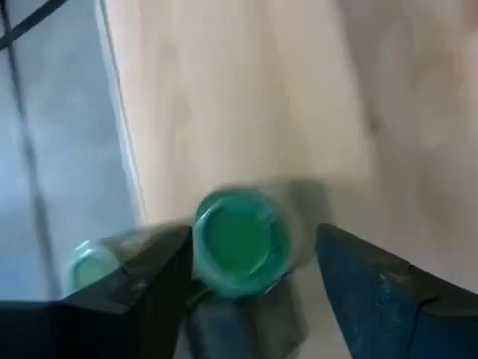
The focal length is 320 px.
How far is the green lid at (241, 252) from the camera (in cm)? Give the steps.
Actual size ≈ 4.3 cm
Edges: (238, 190), (244, 294)
Apparent size = √((244 − 238)² + (294 − 190)²) = 104 px
Depth = focal length × actual size / apparent size = 320 × 4.3 / 104 = 13.2 cm
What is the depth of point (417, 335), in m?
0.06
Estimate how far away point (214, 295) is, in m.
0.17
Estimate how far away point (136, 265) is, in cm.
7.3
